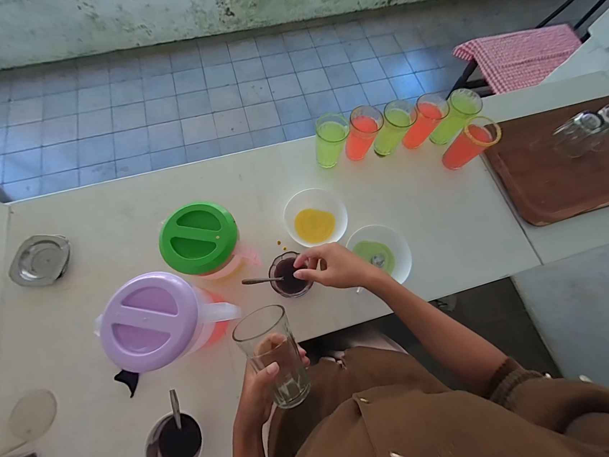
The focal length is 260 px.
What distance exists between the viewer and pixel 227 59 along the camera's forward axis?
76.26 inches

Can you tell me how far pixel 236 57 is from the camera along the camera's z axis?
1.945 metres

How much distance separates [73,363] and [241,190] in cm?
51.1

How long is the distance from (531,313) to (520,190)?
3.574 feet

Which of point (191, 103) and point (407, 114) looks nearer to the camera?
point (407, 114)

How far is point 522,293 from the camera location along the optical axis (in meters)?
1.383

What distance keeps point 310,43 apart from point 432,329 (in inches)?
91.21

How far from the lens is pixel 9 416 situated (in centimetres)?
50.0

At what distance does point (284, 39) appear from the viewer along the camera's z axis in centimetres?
204.0

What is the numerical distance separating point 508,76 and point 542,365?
1532 mm

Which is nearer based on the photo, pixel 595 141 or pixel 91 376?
pixel 91 376

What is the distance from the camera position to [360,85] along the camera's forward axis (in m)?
1.916

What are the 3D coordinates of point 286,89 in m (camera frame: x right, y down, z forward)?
(-0.127, -0.989, 1.841)

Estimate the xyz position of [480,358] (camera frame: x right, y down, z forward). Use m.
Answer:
(0.228, 0.168, 0.333)

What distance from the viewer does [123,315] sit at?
0.352 meters

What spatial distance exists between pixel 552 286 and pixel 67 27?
3.251 meters

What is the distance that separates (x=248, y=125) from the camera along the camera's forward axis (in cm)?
174.3

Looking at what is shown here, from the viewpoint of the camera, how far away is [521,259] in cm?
66.3

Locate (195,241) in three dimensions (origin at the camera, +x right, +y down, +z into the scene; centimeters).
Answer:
(-19.8, 2.5, 47.1)

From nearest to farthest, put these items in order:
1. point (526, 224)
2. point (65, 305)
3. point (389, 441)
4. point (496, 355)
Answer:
point (389, 441) < point (496, 355) < point (65, 305) < point (526, 224)

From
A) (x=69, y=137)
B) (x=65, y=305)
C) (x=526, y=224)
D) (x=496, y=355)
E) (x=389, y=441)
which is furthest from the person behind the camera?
(x=69, y=137)

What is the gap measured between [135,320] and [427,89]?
233.7 centimetres

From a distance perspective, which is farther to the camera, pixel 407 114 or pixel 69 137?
pixel 69 137
